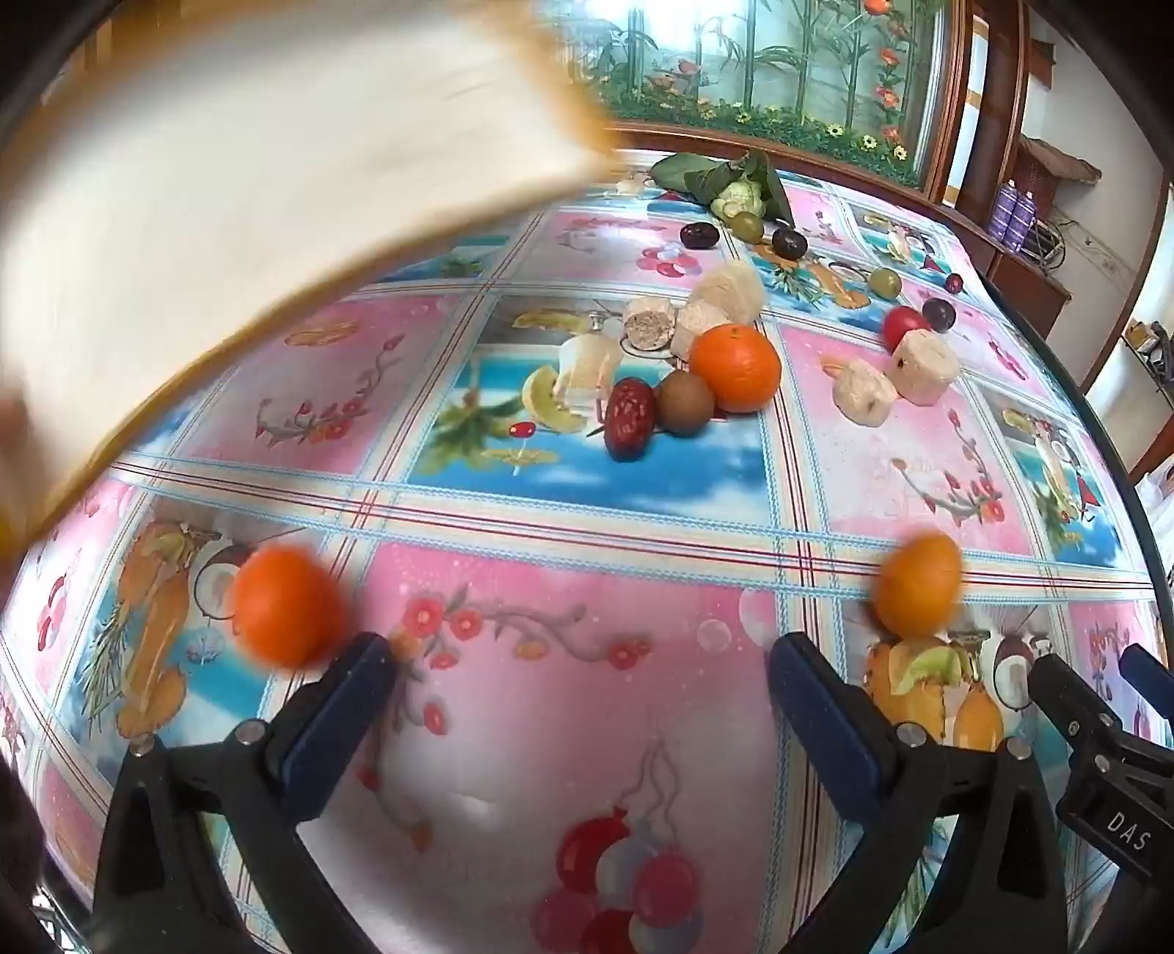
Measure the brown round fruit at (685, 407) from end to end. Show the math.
True span ≈ 2.1 cm
Edge pixels: (660, 382), (704, 426)
Span in pixels = √((704 - 660)² + (426 - 382)²) = 62 px
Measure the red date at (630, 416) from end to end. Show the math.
True span ≈ 2.9 cm
Edge pixels: (621, 461), (638, 379)
Span in pixels = √((638 - 621)² + (461 - 379)²) = 84 px
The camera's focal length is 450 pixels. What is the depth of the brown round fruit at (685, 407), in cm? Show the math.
Distance from the camera = focal length · true span / span in pixels = 450 · 2.1 / 62 = 15.2 cm
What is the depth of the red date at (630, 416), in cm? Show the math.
Distance from the camera = focal length · true span / span in pixels = 450 · 2.9 / 84 = 15.5 cm
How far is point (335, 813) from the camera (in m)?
0.083
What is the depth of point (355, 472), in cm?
14.8
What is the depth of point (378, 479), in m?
0.146
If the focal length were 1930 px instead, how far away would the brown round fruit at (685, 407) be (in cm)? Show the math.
Distance from the camera = focal length · true span / span in pixels = 1930 · 2.1 / 62 = 65.4 cm
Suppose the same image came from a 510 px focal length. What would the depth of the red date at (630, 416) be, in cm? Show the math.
Distance from the camera = focal length · true span / span in pixels = 510 · 2.9 / 84 = 17.6 cm
